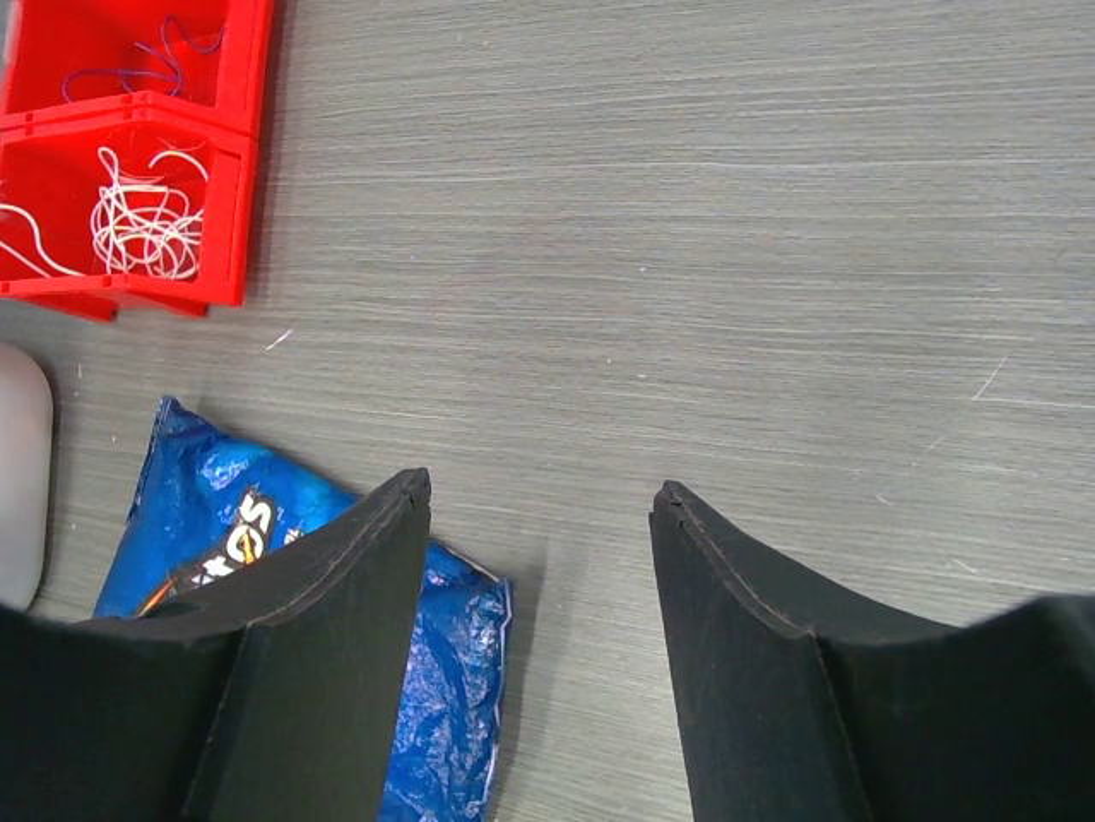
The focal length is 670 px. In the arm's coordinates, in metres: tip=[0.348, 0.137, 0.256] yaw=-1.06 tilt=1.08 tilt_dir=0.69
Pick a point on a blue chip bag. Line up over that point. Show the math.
Blue chip bag: at (218, 504)
Where the gripper would land: (675, 516)
Error right in the image ≈ -0.288 m
Error up in the image ≈ 0.006 m
Image right, in the arm's axes = (cos(yaw), sin(yaw)) = (cos(-1.06), sin(-1.06)) = (0.489, -0.872)
Image up, in the arm's axes = (-sin(yaw), cos(yaw)) = (0.872, 0.489)
Move = error right · image right + error up · image up = -0.288 · (0.489, -0.872) + 0.006 · (0.872, 0.489) = (-0.136, 0.254) m
New position = tip + move = (0.348, 0.137) + (-0.136, 0.254) = (0.212, 0.391) m
Length of the move = √((-0.136)² + 0.254²) = 0.288 m
Already lined up (within 0.02 m)? 0.288 ≥ 0.02, so no
